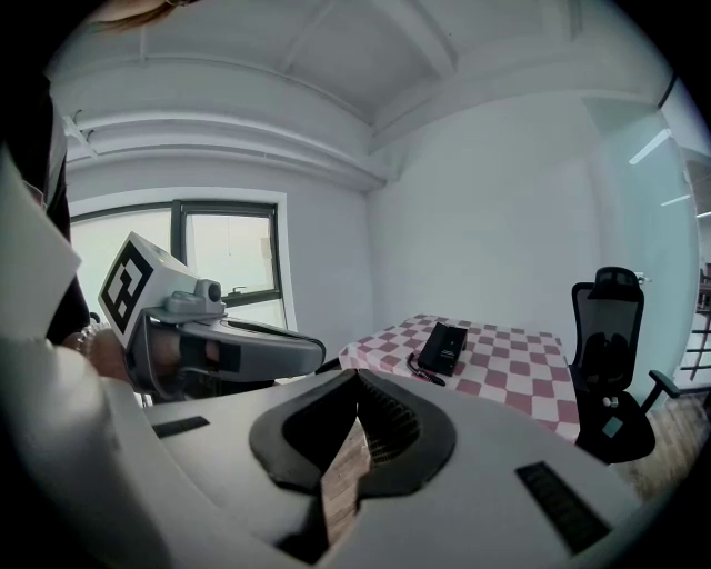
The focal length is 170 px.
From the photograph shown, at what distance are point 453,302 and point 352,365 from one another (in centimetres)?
113.0

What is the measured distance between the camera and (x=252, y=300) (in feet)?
4.61

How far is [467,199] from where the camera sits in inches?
46.13

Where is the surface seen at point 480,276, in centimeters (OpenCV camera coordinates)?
(100.5, -6.7, 119.5)

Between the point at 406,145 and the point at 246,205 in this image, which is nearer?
the point at 246,205

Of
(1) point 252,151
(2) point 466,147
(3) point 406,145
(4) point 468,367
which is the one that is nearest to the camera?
(4) point 468,367

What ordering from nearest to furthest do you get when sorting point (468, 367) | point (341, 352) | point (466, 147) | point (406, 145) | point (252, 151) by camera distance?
point (468, 367) → point (341, 352) → point (252, 151) → point (466, 147) → point (406, 145)

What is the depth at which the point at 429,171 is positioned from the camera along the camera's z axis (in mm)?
1353

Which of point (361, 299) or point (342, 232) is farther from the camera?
point (361, 299)

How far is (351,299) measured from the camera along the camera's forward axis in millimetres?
1855

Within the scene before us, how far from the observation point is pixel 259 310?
4.905ft

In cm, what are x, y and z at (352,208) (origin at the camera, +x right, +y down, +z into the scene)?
(-5.6, -87.0, 182.1)

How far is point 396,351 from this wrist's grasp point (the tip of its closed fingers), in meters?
0.59

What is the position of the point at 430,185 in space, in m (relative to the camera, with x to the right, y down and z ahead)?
(0.685, -0.935, 1.372)

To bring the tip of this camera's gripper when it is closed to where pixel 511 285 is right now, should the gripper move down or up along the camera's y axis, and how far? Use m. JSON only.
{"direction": "up", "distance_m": 0.048}

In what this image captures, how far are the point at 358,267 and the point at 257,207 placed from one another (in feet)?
3.98

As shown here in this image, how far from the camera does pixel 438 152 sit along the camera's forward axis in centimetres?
124.8

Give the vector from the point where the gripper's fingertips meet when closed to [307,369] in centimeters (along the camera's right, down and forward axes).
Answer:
(-2.9, 0.8, 0.3)

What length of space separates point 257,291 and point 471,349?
167.4 cm

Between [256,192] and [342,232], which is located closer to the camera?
[256,192]

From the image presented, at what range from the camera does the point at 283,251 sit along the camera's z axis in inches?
55.98

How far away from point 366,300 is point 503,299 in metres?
1.41

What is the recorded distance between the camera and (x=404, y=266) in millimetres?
1712

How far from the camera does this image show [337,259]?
1.70m

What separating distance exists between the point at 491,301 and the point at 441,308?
0.45m

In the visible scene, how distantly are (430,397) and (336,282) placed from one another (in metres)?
1.66

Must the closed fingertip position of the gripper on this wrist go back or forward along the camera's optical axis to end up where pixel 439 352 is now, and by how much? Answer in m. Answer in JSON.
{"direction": "forward", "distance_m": 0.389}
